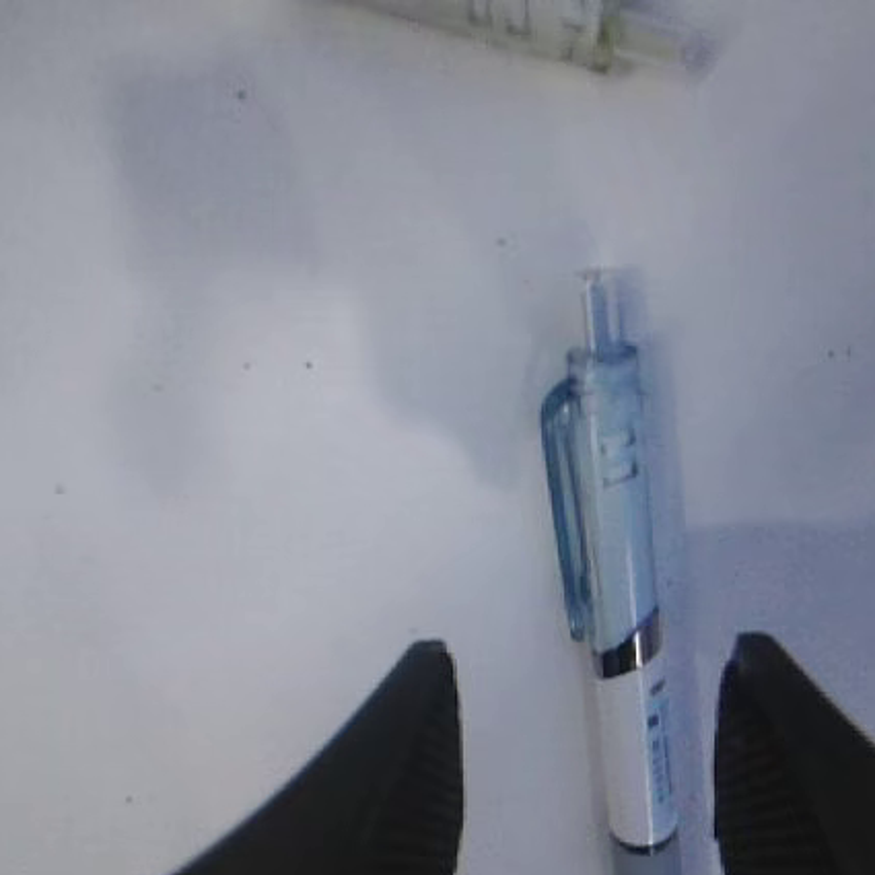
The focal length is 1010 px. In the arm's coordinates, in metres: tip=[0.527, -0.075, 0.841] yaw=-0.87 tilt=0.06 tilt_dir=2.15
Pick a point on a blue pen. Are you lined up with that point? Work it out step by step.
Blue pen: at (614, 631)
Spot straight below the gripper: (590, 528)
Error right in the picture ≈ 0.004 m
Error up in the picture ≈ -0.017 m
Picture right, in the arm's axes = (cos(yaw), sin(yaw)) = (cos(-0.87), sin(-0.87)) = (0.645, -0.764)
Picture up, in the arm's axes = (-sin(yaw), cos(yaw)) = (0.764, 0.645)
Move = error right × picture right + error up × picture up = 0.004 × (0.645, -0.764) + (-0.017) × (0.764, 0.645) = (-0.010, -0.014) m
New position = tip + move = (0.527, -0.075) + (-0.010, -0.014) = (0.517, -0.089) m
Length of the move = √((-0.010)² + (-0.014)²) = 0.017 m
Lined up (within 0.02 m)? 0.017 < 0.02, so yes
